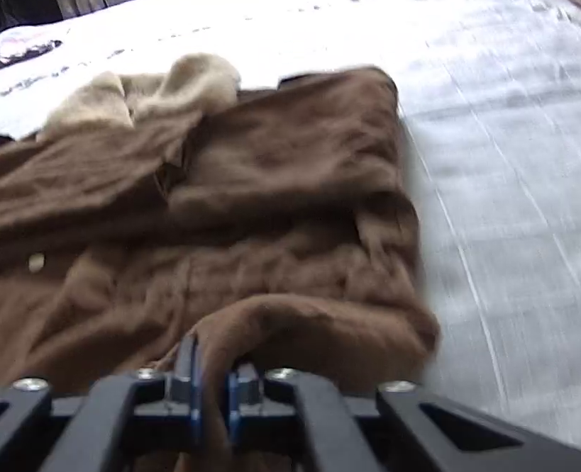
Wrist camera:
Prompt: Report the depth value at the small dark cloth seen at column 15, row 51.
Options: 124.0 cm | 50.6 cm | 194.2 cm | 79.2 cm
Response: 124.0 cm

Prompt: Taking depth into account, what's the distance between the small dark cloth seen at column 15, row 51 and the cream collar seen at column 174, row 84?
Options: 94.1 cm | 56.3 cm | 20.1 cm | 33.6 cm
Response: 94.1 cm

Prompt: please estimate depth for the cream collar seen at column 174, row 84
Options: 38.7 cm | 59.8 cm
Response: 59.8 cm

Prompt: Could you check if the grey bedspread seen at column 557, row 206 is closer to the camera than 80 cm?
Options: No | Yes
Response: Yes

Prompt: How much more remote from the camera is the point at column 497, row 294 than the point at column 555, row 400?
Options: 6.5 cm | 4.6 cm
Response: 6.5 cm

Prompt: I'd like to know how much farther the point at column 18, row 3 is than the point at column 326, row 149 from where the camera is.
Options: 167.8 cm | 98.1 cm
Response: 167.8 cm

